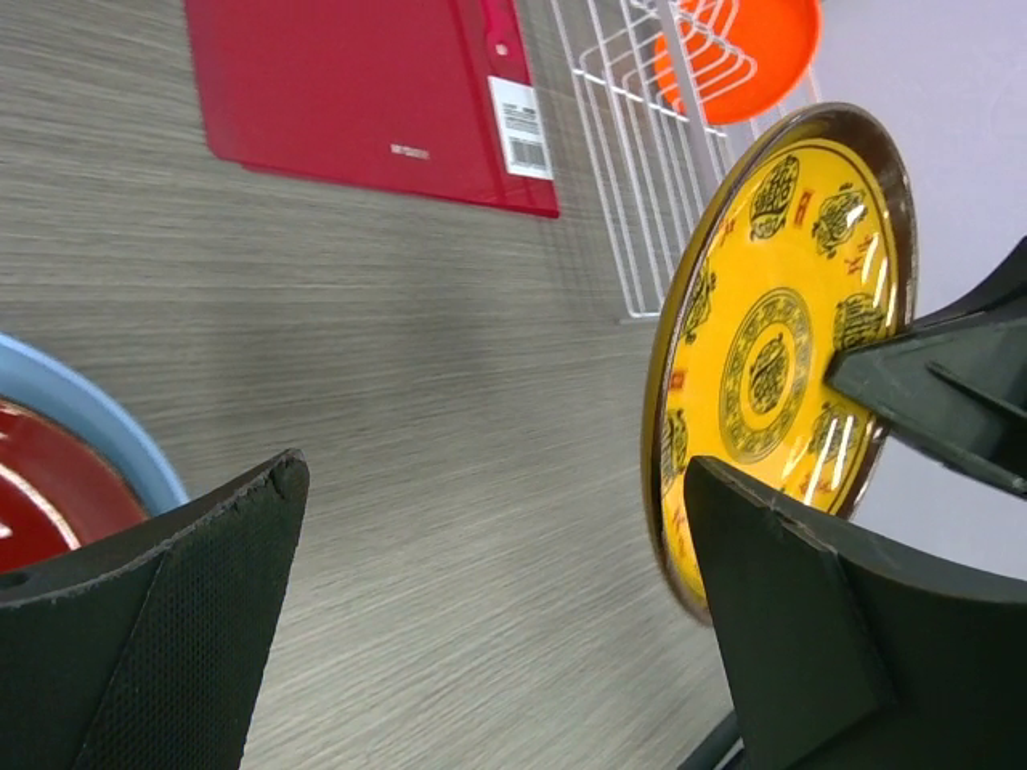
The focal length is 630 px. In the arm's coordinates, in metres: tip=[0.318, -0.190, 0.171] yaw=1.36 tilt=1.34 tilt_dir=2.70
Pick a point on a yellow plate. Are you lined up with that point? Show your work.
Yellow plate: pixel (796, 271)
Going straight down, the gripper lands at: (238, 533)
Error right in the image ~ 0.078 m
Error up in the image ~ 0.065 m
Image right, in the arm's axes = (cos(yaw), sin(yaw)) = (cos(1.36), sin(1.36)) = (0.209, 0.978)
Image up, in the arm's axes = (-sin(yaw), cos(yaw)) = (-0.978, 0.209)
Move = error right * image right + error up * image up = 0.078 * (0.209, 0.978) + 0.065 * (-0.978, 0.209) = (-0.047, 0.090) m
Target = tip + move = (0.318, -0.190) + (-0.047, 0.090) = (0.271, -0.100) m
Length of the move = sqrt((-0.047)**2 + 0.090**2) = 0.102 m
Lined up (within 0.02 m)? 0.102 >= 0.02, so no
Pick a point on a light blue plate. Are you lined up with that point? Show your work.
Light blue plate: pixel (37, 380)
Going straight down, the gripper lands at: (238, 533)
Error right in the image ~ -0.080 m
Error up in the image ~ 0.037 m
Image right, in the arm's axes = (cos(yaw), sin(yaw)) = (cos(1.36), sin(1.36)) = (0.209, 0.978)
Image up, in the arm's axes = (-sin(yaw), cos(yaw)) = (-0.978, 0.209)
Move = error right * image right + error up * image up = -0.080 * (0.209, 0.978) + 0.037 * (-0.978, 0.209) = (-0.053, -0.071) m
Target = tip + move = (0.318, -0.190) + (-0.053, -0.071) = (0.265, -0.261) m
Length of the move = sqrt((-0.053)**2 + (-0.071)**2) = 0.089 m
Lined up (within 0.02 m)? 0.089 >= 0.02, so no
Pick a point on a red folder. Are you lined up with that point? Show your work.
Red folder: pixel (401, 97)
Going straight down, the gripper lands at: (238, 533)
Error right in the image ~ 0.051 m
Error up in the image ~ 0.253 m
Image right, in the arm's axes = (cos(yaw), sin(yaw)) = (cos(1.36), sin(1.36)) = (0.209, 0.978)
Image up, in the arm's axes = (-sin(yaw), cos(yaw)) = (-0.978, 0.209)
Move = error right * image right + error up * image up = 0.051 * (0.209, 0.978) + 0.253 * (-0.978, 0.209) = (-0.237, 0.103) m
Target = tip + move = (0.318, -0.190) + (-0.237, 0.103) = (0.081, -0.087) m
Length of the move = sqrt((-0.237)**2 + 0.103**2) = 0.258 m
Lined up (within 0.02 m)? 0.258 >= 0.02, so no
